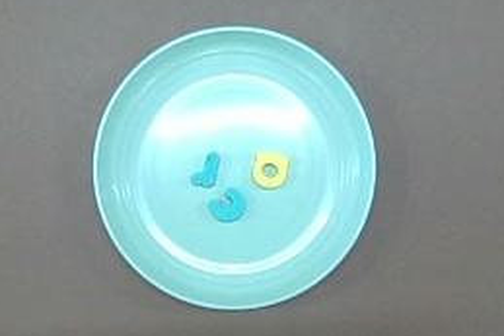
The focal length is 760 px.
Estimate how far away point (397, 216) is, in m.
0.555
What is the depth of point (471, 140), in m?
0.548
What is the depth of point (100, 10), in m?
0.543
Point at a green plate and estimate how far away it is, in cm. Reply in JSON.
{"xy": [234, 148], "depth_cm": 54.7}
